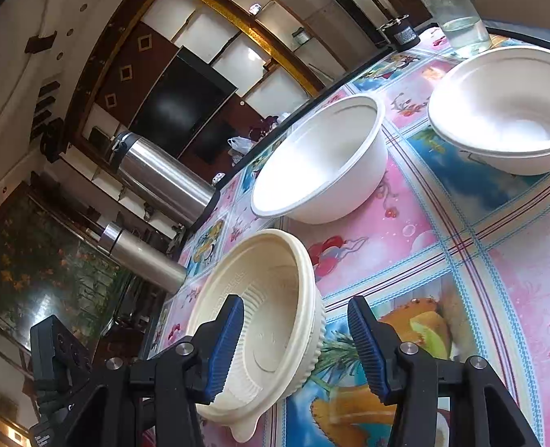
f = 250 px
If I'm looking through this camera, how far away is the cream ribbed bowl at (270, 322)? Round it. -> 20cm or so.
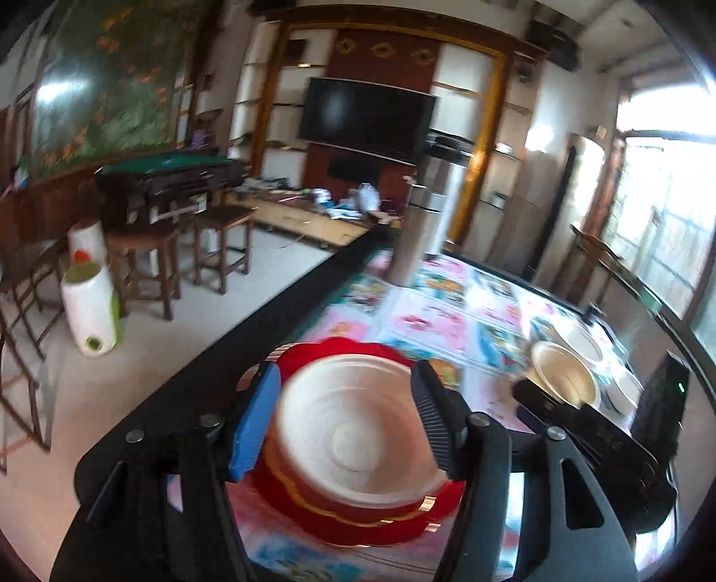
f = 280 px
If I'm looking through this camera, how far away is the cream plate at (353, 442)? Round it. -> 21cm or so.
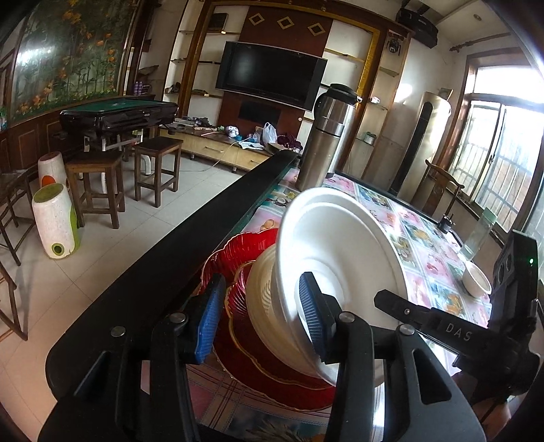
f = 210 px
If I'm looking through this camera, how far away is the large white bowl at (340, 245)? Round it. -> 18cm or so.
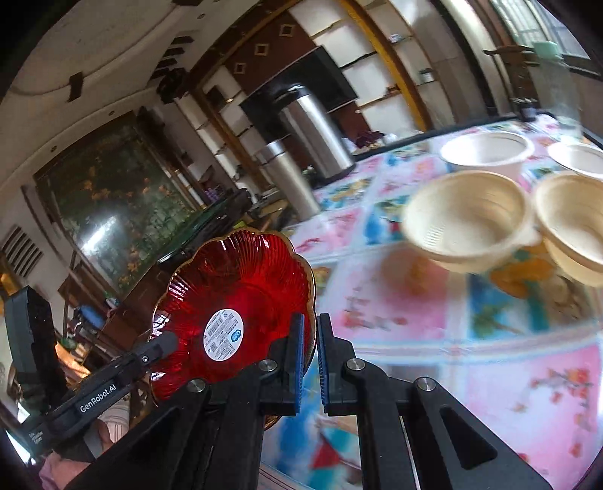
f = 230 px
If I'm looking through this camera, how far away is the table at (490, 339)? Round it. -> 13cm or so.
